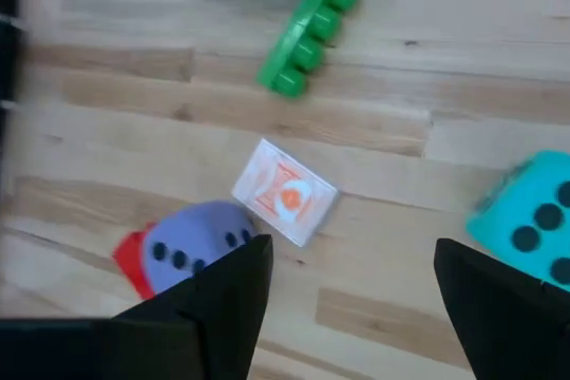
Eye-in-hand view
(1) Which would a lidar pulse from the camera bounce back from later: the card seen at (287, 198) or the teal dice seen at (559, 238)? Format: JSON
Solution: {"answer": "the card"}
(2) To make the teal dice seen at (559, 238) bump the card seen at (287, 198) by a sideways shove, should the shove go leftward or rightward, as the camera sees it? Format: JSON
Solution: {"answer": "leftward"}
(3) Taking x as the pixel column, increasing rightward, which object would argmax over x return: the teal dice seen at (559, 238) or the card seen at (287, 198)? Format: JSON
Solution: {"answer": "the teal dice"}
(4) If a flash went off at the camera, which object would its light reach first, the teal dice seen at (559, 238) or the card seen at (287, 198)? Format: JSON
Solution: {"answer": "the teal dice"}
